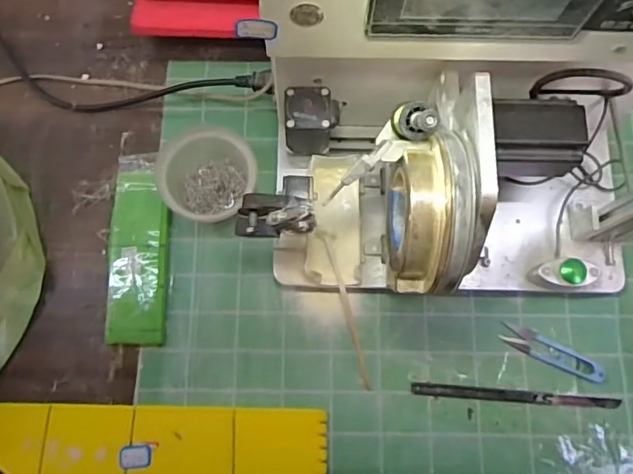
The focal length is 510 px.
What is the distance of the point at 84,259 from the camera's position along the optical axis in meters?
0.527

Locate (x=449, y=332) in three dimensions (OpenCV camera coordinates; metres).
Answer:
(0.133, 0.096, 0.513)

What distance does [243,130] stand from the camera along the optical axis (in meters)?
0.570

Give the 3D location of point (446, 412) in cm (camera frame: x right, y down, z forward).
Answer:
(12.6, 17.1, 49.2)

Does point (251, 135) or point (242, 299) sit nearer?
point (242, 299)

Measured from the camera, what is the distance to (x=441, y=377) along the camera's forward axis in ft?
1.648

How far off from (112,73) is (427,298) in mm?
437

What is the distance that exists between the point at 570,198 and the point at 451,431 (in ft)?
0.874

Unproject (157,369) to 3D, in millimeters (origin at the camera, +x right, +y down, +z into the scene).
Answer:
(-158, 131, 493)

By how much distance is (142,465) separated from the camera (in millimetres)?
458

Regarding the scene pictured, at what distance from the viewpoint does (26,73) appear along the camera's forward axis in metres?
0.579

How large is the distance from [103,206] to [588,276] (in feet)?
1.617

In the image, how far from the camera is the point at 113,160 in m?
0.551

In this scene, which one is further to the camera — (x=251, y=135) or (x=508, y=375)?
(x=251, y=135)

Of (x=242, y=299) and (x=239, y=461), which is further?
(x=242, y=299)

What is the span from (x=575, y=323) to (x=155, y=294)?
42.6 cm

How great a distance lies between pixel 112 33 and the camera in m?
0.600

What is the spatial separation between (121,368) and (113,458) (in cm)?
8.3

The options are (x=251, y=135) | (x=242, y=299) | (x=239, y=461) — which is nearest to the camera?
(x=239, y=461)

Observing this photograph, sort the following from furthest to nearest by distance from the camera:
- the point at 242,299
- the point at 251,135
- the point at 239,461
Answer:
the point at 251,135 → the point at 242,299 → the point at 239,461

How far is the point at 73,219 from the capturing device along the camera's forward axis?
1.748ft

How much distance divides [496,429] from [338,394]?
0.156 m

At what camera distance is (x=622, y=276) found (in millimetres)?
512
